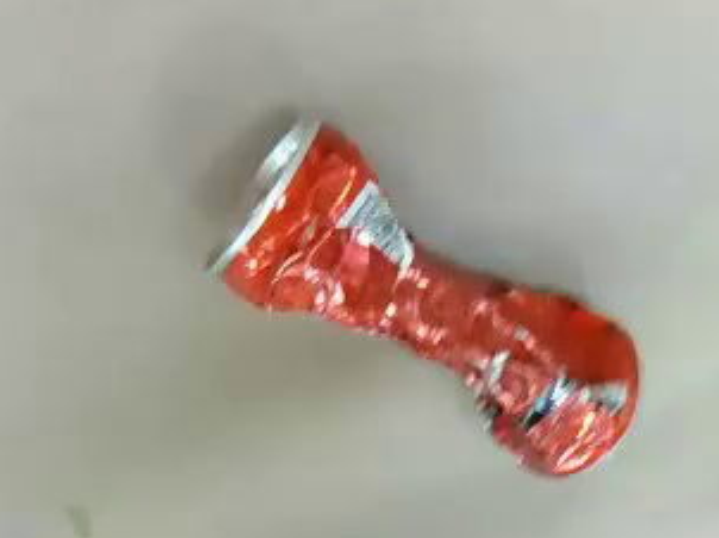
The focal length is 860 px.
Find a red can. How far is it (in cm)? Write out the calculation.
Position in the image: (424, 296)
Edge pixels: (262, 198), (633, 418)
Apparent span = √((633 - 262)² + (418 - 198)²) = 431 px
Real span ≈ 11.5 cm
Depth = focal length · real span / apparent span = 860 · 11.5 / 431 = 22.9 cm
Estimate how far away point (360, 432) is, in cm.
27.7
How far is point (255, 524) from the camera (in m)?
0.281
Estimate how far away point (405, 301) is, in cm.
22.0
